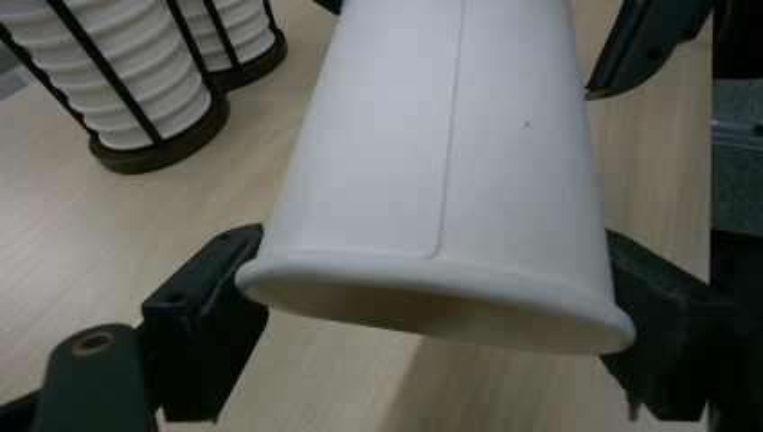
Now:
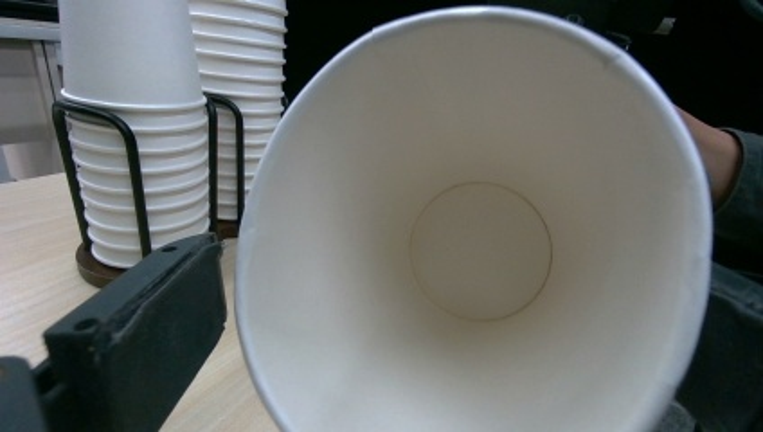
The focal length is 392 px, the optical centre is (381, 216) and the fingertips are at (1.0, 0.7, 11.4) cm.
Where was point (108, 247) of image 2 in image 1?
[110, 131]
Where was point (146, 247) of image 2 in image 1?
[143, 120]
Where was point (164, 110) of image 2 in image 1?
out of view
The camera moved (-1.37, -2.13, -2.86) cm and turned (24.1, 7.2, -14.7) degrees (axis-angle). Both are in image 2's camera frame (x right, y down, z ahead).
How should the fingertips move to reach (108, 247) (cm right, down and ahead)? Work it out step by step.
In image 1: (110, 131)
Lens distortion: small
Without the rotation = (110, 131) rotated by (-24.1, -7.2, 14.7) degrees = (55, 219)
Parallax in x = 55 - 108 = -53 px
Pixels from centre = 55 - 381 = -326 px
Depth = (focal length · move right - pixels from centre · move ahead) / parallax = (392 · (-1.37) - (-326) · (-2.86)) / (-53) = (-537.04 - 932.36) / (-53) = -1469.4 / (-53) = 27.7 cm
Right of the camera ≈ -19.5 cm
Down from the camera ≈ 2.2 cm
Offset = (right, down, depth) - fingertips = (-19.5, 2.2, 27.7) - (1.0, 0.7, 11.4) = (-20.5, 1.5, 16.3) cm
Is that point where the fingertips would close? no
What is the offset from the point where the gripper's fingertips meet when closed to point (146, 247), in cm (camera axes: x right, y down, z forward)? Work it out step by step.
In image 1: (143, 120)
Lens distortion: small
Without the rotation = (143, 120) rotated by (-24.1, -7.2, 14.7) degrees = (96, 219)
Parallax in x = 96 - 146 = -50 px
Pixels from centre = 96 - 381 = -285 px
Depth = (focal length · move right - pixels from centre · move ahead) / parallax = (392 · (-1.37) - (-285) · (-2.86)) / (-50) = (-537.04 - 815.1) / (-50) = -1352.14 / (-50) = 27.0 cm
Right of the camera = (x - centre x) · depth / focal length = (146 - 381) · 27.0 / 392 = -16.2 cm
Down from the camera = (y - centre y) · depth / focal length = (247 - 216) · 27.0 / 392 = 2.1 cm
Offset = (right, down, depth) - fingertips = (-16.2, 2.1, 27.0) - (1.0, 0.7, 11.4) = (-17.2, 1.4, 15.6) cm
Is that point where the fingertips would close? no
